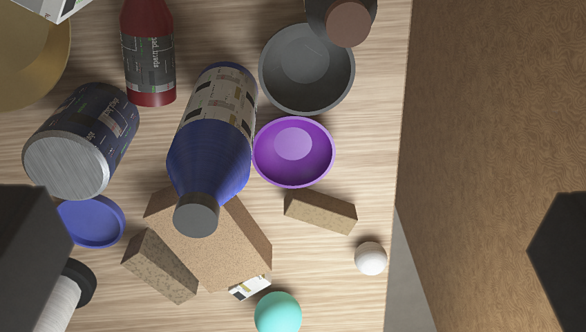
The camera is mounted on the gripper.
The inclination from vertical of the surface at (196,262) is 90 deg.
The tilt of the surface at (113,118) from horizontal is 90 deg.
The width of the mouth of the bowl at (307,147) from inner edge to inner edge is 9 cm.
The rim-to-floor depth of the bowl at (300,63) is 3 cm.
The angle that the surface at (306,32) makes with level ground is 37 deg.
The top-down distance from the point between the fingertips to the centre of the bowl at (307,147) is 20 cm.
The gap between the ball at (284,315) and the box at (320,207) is 13 cm.
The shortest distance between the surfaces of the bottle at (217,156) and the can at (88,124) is 6 cm.
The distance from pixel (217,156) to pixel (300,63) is 17 cm.
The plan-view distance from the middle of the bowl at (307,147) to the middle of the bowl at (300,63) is 10 cm.
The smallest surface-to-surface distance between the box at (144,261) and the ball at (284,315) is 9 cm.
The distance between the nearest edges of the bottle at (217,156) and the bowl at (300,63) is 1 cm.
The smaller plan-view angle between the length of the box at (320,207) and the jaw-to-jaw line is 24 deg.
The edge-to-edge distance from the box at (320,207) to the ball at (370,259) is 4 cm.
